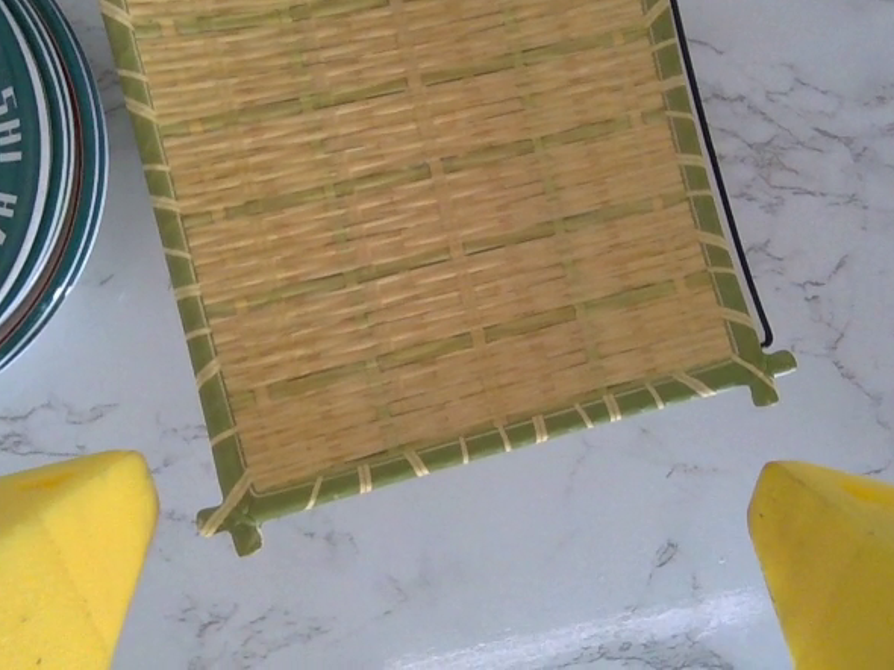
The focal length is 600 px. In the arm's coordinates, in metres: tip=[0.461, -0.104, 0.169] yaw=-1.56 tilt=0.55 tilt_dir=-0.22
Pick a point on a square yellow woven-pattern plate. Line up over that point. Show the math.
Square yellow woven-pattern plate: pixel (447, 252)
Spot straight below the gripper: (405, 388)
Error right in the image ≈ 0.017 m
Error up in the image ≈ 0.053 m
Image right, in the arm's axes = (cos(yaw), sin(yaw)) = (cos(-1.56), sin(-1.56)) = (0.011, -1.000)
Image up, in the arm's axes = (-sin(yaw), cos(yaw)) = (1.000, 0.011)
Move = error right × image right + error up × image up = 0.017 × (0.011, -1.000) + 0.053 × (1.000, 0.011) = (0.053, -0.016) m
New position = tip + move = (0.461, -0.104) + (0.053, -0.016) = (0.514, -0.120) m
Length of the move = √(0.053² + (-0.016)²) = 0.055 m
Lined up before moving (within 0.02 m)? 0.055 ≥ 0.02, so no
